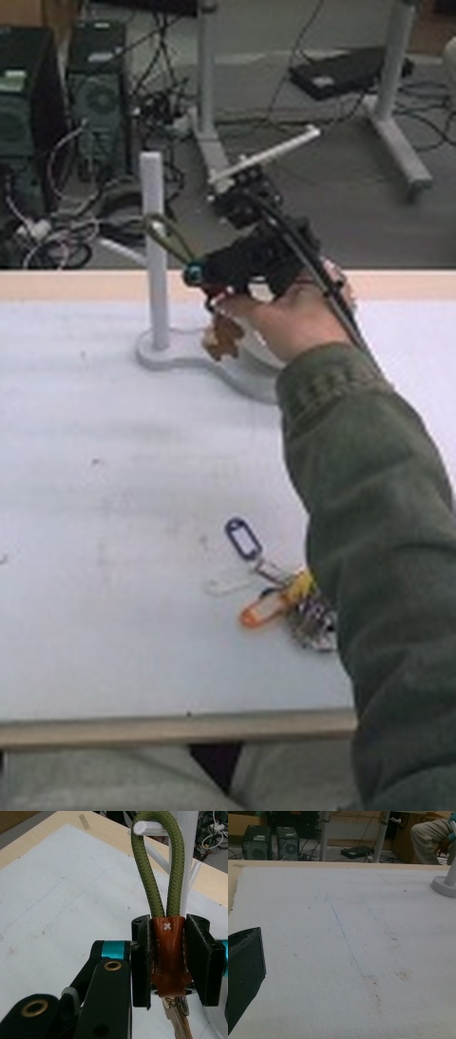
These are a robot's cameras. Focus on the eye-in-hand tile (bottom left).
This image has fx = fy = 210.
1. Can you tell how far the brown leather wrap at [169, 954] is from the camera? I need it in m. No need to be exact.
roughly 0.09 meters
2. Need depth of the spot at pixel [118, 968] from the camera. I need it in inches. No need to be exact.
roughly 3 inches
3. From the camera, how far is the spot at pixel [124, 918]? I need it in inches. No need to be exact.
roughly 13 inches
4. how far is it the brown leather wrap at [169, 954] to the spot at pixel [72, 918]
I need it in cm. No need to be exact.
roughly 28 centimeters
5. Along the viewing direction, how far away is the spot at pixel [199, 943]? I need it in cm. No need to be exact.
roughly 8 centimeters
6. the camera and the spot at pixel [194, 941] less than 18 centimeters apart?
yep
